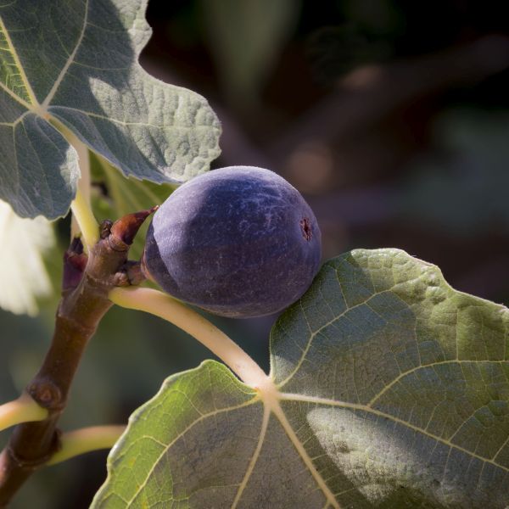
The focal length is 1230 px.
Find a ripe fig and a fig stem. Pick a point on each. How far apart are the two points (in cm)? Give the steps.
Ripe fig: pixel (234, 243), depth: about 33.0 cm
Fig stem: pixel (192, 328), depth: about 34.8 cm
Offset in the image plane: about 2.7 cm
Depth offset = 34.8 - 33.0 = 1.8 cm
Total distance = sqrt(offset in the image plane^2 + depth offset^2) = sqrt(2.7^2 + 1.8^2) = 3.2 cm
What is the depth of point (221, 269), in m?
0.331
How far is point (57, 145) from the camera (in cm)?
36.3
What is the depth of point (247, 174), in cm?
34.3
